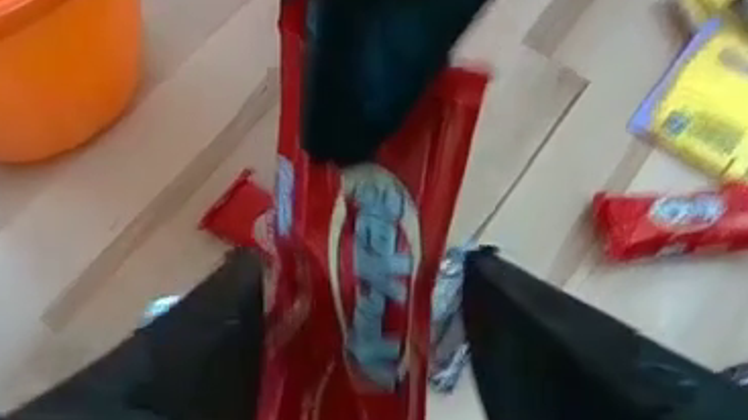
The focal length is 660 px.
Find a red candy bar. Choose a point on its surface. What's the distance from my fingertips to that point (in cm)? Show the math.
Where the fingertips would meet: pixel (366, 279), depth ~ 11.0 cm
Red candy bar: pixel (732, 219), depth ~ 30.1 cm
Forward = object depth - fingertip depth = 30.1 - 11.0 = 19.1 cm
Right of the fingertips ~ 18.6 cm
Down from the fingertips ~ 0.7 cm
Distance = sqrt(forward**2 + right**2 + down**2) = sqrt(19.1**2 + 18.6**2 + 0.7**2) = 26.7 cm
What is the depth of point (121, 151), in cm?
32.7
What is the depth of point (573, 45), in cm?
36.2
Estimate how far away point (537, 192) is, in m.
0.321
